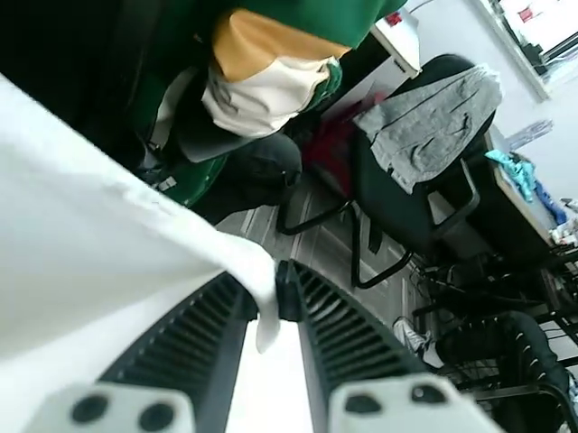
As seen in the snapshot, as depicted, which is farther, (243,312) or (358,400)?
(243,312)

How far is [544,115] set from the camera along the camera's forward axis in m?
2.351

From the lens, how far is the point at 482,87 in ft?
5.308

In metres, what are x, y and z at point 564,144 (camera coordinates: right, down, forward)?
(1.536, -0.415, 2.347)

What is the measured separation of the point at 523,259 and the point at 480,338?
22.69 inches

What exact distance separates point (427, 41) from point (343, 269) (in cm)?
140.4

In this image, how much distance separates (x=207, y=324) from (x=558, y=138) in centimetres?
276.2

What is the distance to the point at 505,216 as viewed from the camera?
194.6 centimetres

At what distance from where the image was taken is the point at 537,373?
1456 millimetres

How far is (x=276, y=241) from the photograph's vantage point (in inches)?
65.67

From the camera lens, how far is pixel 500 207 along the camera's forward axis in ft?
6.309

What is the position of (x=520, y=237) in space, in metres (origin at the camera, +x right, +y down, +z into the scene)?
(1.079, 0.101, 1.978)

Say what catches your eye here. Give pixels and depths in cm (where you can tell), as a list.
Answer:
- grey garment (424, 136): 173.4 cm
- white shirt (89, 225)

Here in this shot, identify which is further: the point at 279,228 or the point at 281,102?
the point at 279,228

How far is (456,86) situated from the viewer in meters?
1.646

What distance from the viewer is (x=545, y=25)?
224.8 cm

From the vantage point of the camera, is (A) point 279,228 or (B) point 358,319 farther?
(A) point 279,228

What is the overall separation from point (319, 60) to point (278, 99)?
0.060 m
